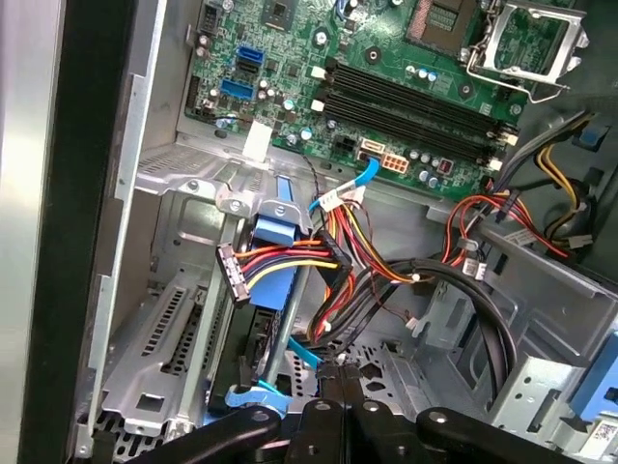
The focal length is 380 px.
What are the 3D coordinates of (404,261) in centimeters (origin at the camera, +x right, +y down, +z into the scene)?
(7.2, 1.9, 28.8)

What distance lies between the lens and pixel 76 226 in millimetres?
140

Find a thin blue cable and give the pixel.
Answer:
[301, 353]

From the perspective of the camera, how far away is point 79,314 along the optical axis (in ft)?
0.493

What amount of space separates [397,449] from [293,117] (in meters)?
0.241

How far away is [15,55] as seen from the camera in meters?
0.118

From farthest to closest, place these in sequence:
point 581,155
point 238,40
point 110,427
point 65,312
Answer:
point 581,155
point 238,40
point 110,427
point 65,312

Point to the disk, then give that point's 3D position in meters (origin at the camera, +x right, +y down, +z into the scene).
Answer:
[272,287], at (-0.016, 0.023, 0.172)

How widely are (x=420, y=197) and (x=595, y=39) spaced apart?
15.7 cm

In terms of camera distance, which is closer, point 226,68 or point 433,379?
point 226,68

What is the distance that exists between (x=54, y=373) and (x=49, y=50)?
0.407ft

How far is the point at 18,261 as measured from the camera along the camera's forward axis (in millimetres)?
139

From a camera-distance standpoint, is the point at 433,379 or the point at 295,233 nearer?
the point at 295,233

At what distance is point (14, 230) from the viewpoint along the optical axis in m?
0.135

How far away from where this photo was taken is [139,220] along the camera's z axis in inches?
10.12

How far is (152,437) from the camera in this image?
19.3cm

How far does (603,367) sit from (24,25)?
0.276 metres

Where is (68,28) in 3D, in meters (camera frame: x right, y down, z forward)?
(-0.076, -0.066, 0.120)

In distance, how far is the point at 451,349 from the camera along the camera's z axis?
12.33 inches
